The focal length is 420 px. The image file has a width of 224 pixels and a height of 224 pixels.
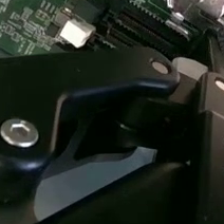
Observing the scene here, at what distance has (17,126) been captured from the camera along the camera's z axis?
3.15 inches

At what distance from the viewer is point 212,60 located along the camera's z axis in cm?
12.9

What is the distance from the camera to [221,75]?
0.400 feet

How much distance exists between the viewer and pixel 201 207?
7.2 cm

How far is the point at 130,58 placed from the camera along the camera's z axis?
0.11 m

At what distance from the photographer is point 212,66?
0.417 feet

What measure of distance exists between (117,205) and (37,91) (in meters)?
0.03

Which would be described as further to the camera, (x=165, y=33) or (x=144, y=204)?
(x=165, y=33)

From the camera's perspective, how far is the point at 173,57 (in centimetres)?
15.8

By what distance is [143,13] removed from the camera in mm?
152

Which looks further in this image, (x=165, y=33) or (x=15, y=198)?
(x=165, y=33)

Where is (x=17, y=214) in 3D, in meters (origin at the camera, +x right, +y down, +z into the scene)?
(-0.016, 0.017, 0.077)

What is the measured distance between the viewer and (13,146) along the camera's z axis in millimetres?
76

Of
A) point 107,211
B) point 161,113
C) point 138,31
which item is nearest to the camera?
point 107,211

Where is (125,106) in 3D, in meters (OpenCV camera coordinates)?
(0.004, -0.002, 0.109)

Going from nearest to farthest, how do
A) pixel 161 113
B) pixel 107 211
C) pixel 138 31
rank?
pixel 107 211 → pixel 161 113 → pixel 138 31

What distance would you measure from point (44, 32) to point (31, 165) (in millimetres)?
100

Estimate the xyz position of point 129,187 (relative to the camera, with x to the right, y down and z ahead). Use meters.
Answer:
(0.004, 0.014, 0.082)

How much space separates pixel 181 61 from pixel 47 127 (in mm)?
62

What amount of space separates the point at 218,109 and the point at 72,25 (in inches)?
2.44

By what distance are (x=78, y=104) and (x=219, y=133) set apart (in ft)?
0.10

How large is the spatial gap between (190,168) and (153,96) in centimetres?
2.8

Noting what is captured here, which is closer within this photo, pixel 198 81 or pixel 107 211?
pixel 107 211
